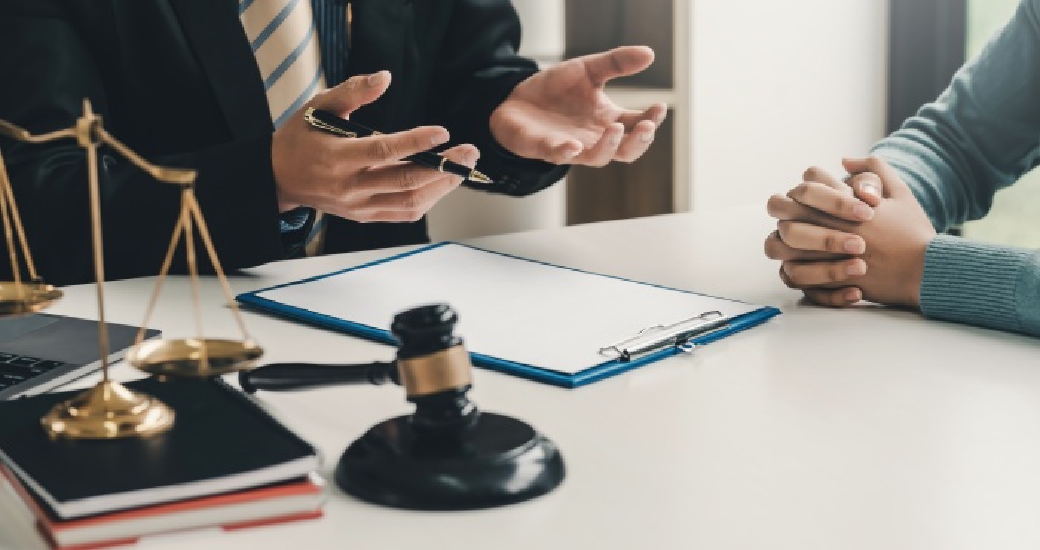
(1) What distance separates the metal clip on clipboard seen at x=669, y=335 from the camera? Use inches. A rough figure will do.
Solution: Looks like 46 in.
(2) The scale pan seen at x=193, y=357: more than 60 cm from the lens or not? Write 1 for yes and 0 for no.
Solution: 1
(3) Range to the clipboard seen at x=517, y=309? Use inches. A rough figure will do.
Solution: 49 in, roughly.
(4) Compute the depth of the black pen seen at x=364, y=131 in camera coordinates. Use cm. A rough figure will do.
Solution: Looks like 134 cm.
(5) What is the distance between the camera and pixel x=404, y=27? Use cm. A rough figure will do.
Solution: It's about 177 cm away.
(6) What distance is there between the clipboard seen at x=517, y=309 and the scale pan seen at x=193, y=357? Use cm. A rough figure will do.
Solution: roughly 35 cm
